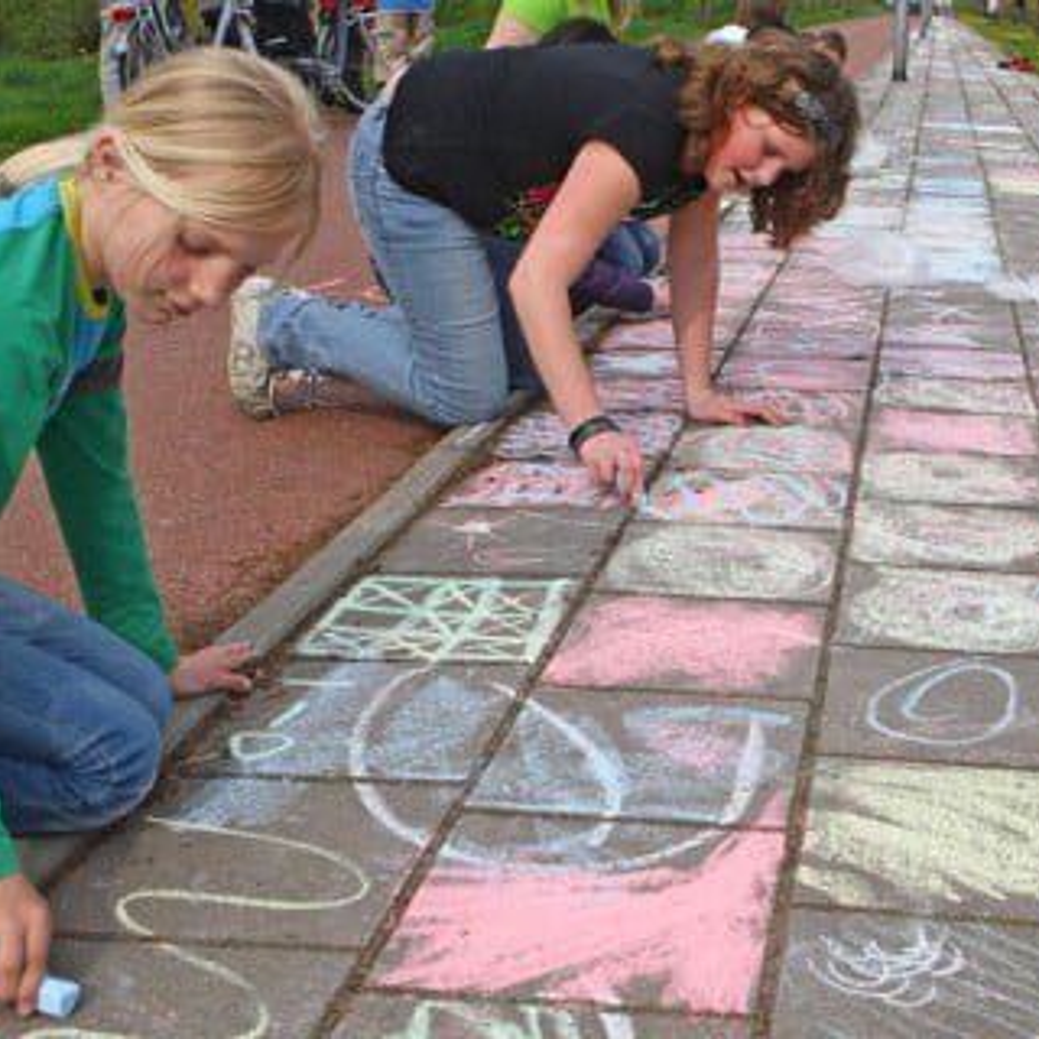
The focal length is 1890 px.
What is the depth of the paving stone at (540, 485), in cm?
432.4
